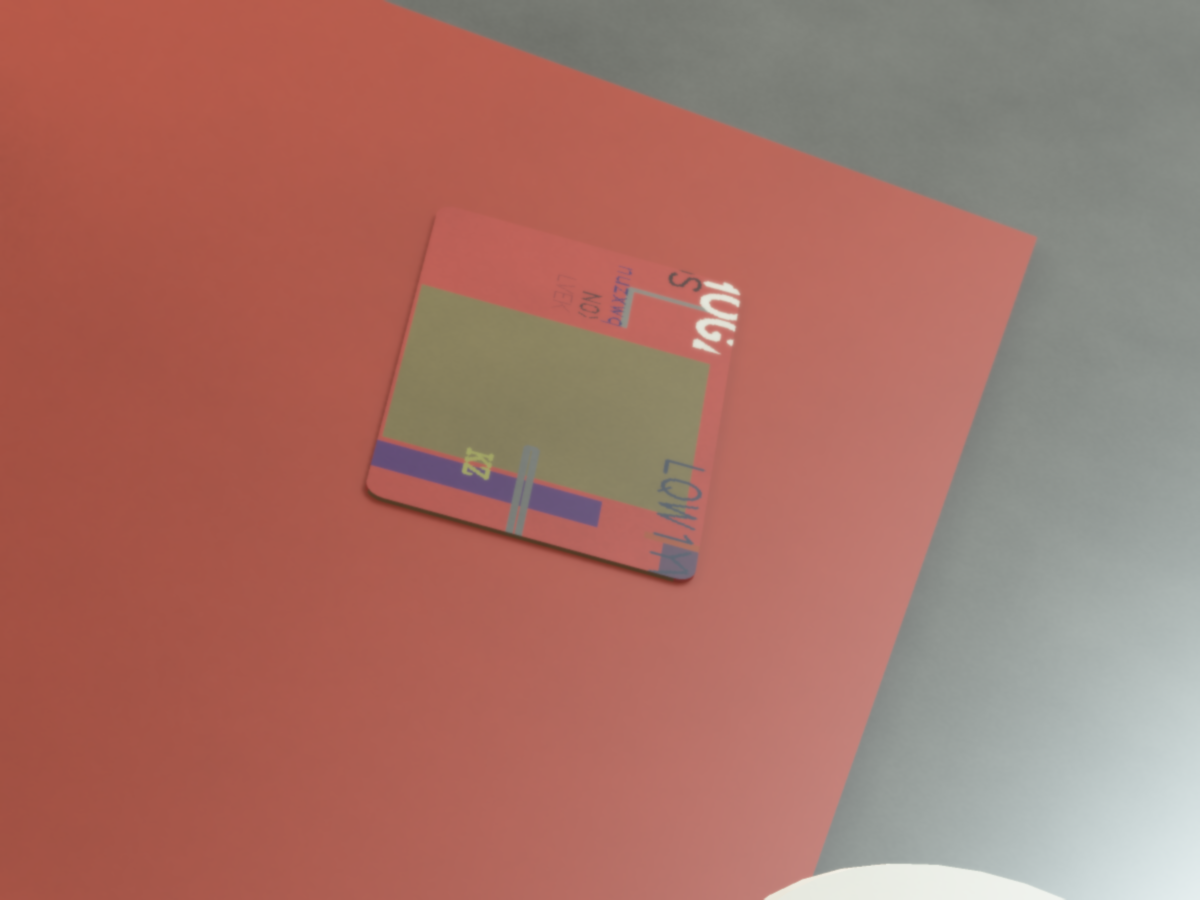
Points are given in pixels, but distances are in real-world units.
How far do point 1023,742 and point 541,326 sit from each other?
0.113m

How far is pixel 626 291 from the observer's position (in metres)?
0.830

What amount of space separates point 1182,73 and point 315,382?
0.757ft

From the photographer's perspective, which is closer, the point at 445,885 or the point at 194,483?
the point at 445,885

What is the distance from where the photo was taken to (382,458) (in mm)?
776

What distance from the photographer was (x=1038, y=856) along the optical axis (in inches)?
29.29

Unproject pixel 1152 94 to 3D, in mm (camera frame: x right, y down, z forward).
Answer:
(106, -68, 935)

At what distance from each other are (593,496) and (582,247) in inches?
2.76

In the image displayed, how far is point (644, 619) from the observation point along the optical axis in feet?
2.498

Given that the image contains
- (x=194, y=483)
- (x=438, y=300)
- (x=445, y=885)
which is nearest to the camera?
(x=445, y=885)

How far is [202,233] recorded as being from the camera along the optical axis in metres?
0.814

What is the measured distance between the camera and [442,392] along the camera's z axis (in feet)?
2.605

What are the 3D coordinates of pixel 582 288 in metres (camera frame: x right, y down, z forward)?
(-0.003, -0.027, 0.828)

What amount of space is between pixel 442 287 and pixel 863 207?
9.3 centimetres

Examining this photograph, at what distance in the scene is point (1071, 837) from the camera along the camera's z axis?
0.750 metres

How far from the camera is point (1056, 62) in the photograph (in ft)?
3.069

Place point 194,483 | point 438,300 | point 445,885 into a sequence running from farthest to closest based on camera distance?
1. point 438,300
2. point 194,483
3. point 445,885

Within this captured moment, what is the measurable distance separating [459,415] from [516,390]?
0.014 meters

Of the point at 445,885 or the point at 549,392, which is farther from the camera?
the point at 549,392

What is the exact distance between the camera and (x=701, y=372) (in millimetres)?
817

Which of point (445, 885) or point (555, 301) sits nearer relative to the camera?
point (445, 885)

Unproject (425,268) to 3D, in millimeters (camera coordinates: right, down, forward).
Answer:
(-29, -31, 821)

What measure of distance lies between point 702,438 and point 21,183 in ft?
0.398
